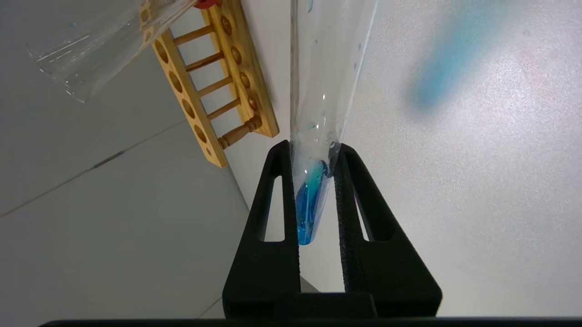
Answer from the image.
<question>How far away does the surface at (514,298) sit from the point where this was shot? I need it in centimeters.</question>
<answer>Roughly 22.8 cm</answer>
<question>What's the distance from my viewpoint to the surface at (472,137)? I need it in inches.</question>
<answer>Roughly 7.3 in</answer>
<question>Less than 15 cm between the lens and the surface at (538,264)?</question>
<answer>No</answer>
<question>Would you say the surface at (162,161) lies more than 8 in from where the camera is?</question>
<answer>Yes</answer>
